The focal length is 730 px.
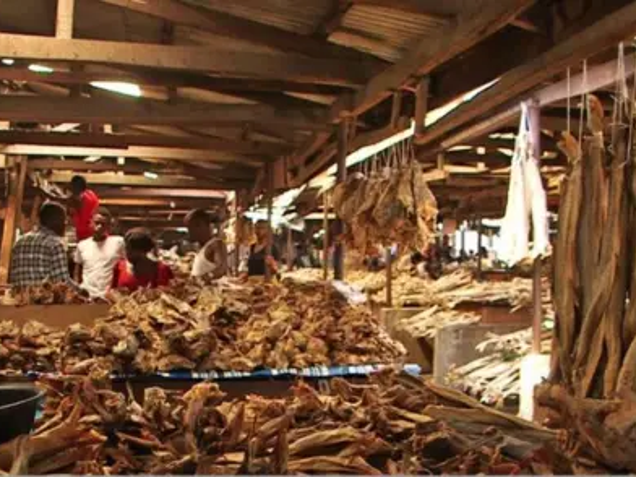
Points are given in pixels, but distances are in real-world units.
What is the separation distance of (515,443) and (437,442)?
21cm

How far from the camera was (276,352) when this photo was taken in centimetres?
455

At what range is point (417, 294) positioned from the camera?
1163 centimetres

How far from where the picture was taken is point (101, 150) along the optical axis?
7.94 m

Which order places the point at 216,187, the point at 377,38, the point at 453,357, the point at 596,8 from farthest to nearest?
the point at 216,187 → the point at 453,357 → the point at 377,38 → the point at 596,8

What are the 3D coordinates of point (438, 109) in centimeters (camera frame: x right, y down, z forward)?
(89, -96, 552)

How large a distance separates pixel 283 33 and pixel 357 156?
294 cm

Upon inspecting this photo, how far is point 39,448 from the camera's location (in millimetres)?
1778

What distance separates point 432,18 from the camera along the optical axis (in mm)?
4270

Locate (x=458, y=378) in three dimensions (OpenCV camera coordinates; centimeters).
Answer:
(133, 134, 710)

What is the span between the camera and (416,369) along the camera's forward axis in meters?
4.57

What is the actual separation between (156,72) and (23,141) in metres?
2.19

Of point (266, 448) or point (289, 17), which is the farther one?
point (289, 17)

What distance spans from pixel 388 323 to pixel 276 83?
502 centimetres

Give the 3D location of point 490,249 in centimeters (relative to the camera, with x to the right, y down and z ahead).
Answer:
(501, 31, 2179)

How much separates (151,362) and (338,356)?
1.25 m

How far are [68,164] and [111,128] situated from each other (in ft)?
3.66

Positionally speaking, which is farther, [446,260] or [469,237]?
[469,237]

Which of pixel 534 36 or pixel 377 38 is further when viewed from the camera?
pixel 377 38

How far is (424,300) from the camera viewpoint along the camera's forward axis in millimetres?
11055

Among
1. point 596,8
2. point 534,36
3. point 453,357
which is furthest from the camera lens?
point 453,357

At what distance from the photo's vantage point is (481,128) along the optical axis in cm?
550

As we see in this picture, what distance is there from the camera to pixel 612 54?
3989mm
